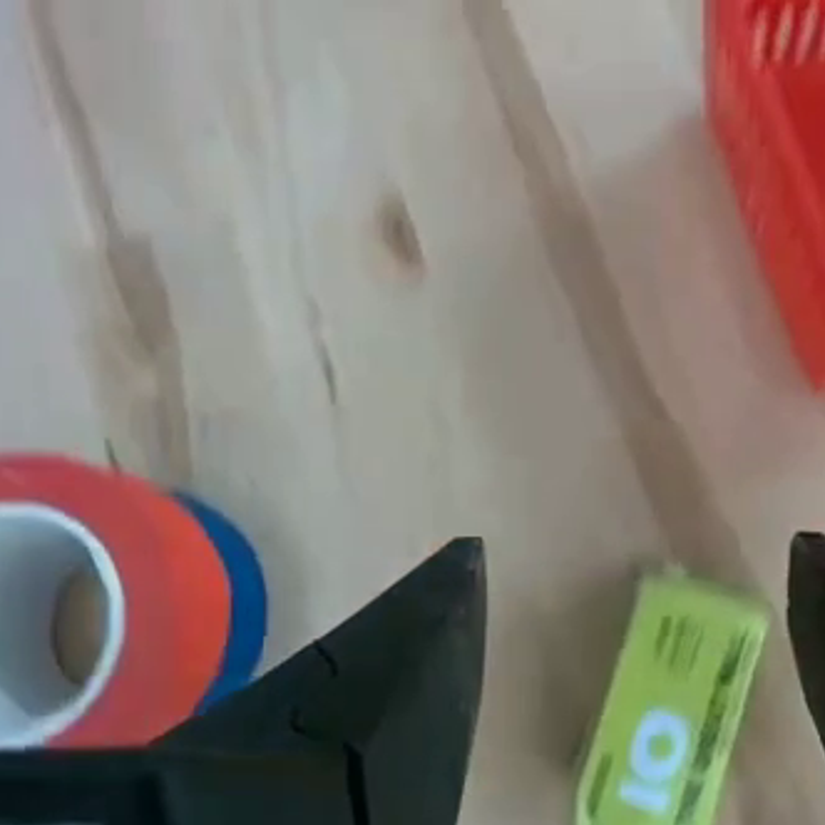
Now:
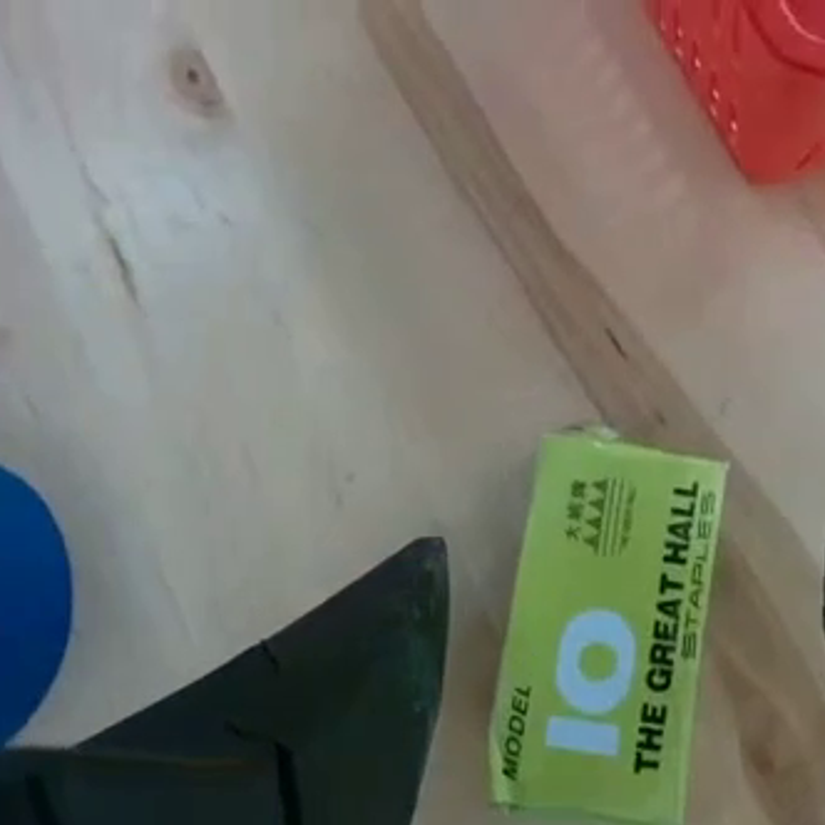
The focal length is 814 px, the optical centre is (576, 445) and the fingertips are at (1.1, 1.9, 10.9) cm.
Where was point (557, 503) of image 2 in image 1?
[650, 630]
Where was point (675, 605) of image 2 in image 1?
[718, 717]
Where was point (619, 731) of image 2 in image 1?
[668, 797]
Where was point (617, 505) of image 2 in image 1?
[690, 640]
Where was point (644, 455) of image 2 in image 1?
[712, 604]
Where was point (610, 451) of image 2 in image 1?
[690, 598]
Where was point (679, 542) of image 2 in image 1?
[727, 674]
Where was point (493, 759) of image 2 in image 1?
[579, 802]
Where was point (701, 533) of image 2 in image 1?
[743, 668]
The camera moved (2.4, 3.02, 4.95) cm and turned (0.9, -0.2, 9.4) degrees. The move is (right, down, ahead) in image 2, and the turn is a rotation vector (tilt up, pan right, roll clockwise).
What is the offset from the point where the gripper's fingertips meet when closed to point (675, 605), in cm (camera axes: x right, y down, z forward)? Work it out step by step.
In image 1: (718, 717)
Lens distortion: small
With the camera's turn undone = (718, 717) rotated by (-0.9, 0.2, -9.4) degrees = (765, 704)
Disparity in y = 704 - 605 = 99 px
Pixels from centre = 704 - 445 = 259 px
Depth = (focal length * move down - pixels from centre * move ahead) / disparity = (814 * 3.02 - 259 * 4.95) / 99 = (2458.28 - 1282.05) / 99 = 1176.23 / 99 = 11.9 cm
Right of the camera = (x - centre x) * depth / focal length = (675 - 576) * 11.9 / 814 = 1.4 cm
Down from the camera = (y - centre y) * depth / focal length = (605 - 445) * 11.9 / 814 = 2.3 cm
From the fingertips = (right, down, depth) - fingertips = (1.4, 2.3, 11.9) - (1.1, 1.9, 10.9) = (0.3, 0.4, 1.0) cm
Would the fingertips close on that exact spot? maybe
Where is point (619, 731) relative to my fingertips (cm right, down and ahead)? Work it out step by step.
In image 1: (668, 797)
Lens distortion: small
With the camera's turn undone = (668, 797) rotated by (-0.9, 0.2, -9.4) degrees = (729, 792)
Disparity in x = 729 - 619 = 110 px
Pixels from centre = 729 - 576 = 153 px
Depth = (focal length * move right - pixels from centre * move ahead) / disparity = (814 * 2.4 - 153 * 4.95) / 110 = (1953.6 - 757.35) / 110 = 1196.25 / 110 = 10.9 cm
Right of the camera = (x - centre x) * depth / focal length = (619 - 576) * 10.9 / 814 = 0.6 cm
Down from the camera = (y - centre y) * depth / focal length = (731 - 445) * 10.9 / 814 = 3.8 cm
From the fingertips = (right, down, depth) - fingertips = (0.6, 3.8, 10.9) - (1.1, 1.9, 10.9) = (-0.5, 1.9, 0.0) cm
Would the fingertips close on that exact spot? no
